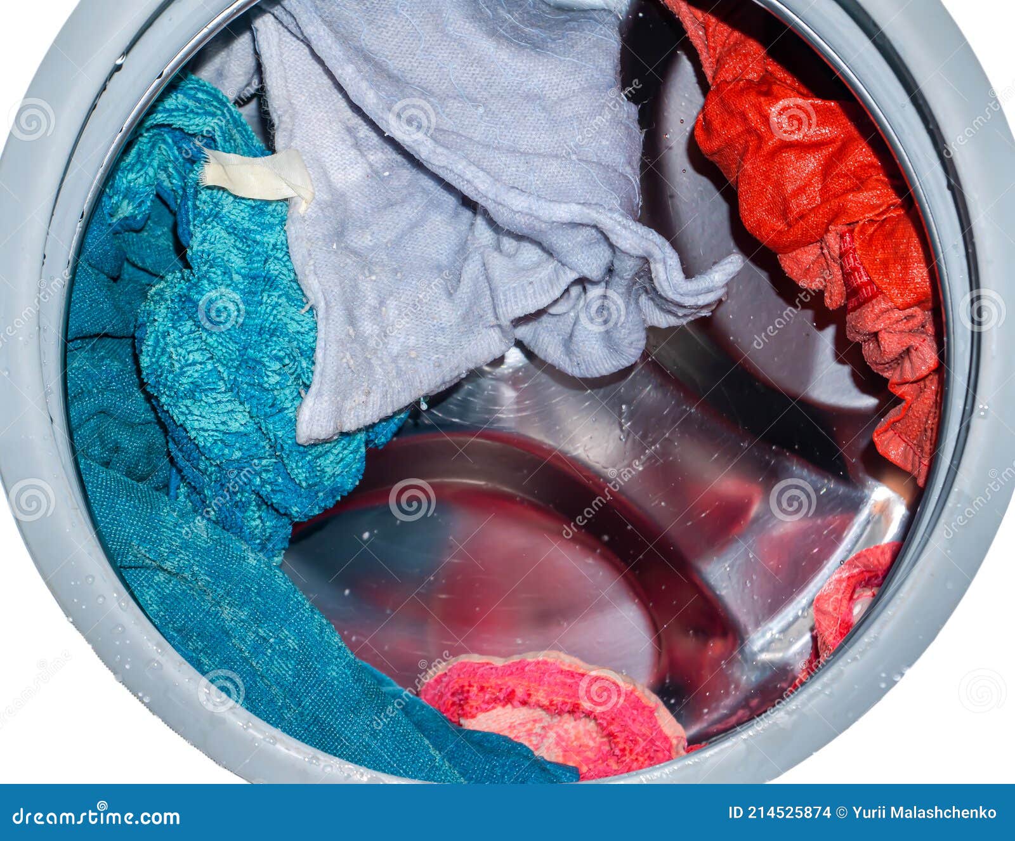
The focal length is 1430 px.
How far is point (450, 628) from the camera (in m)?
0.61
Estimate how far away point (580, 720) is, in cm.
56.4
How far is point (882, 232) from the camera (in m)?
0.48
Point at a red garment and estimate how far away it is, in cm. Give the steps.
Position in the image: (559, 710)
Opposite edges: (429, 678), (685, 743)
Size in pixels = sqrt((685 - 429)^2 + (743 - 678)^2) = 264 px
Actual size ≈ 10.5 cm
Depth = focal length * actual size / size in pixels = 1430 * 10.5 / 264 = 56.9 cm
